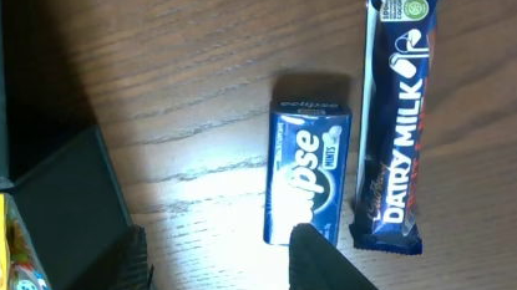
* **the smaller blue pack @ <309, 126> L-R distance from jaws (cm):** right by 4.5
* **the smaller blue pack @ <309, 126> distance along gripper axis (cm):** 10.0
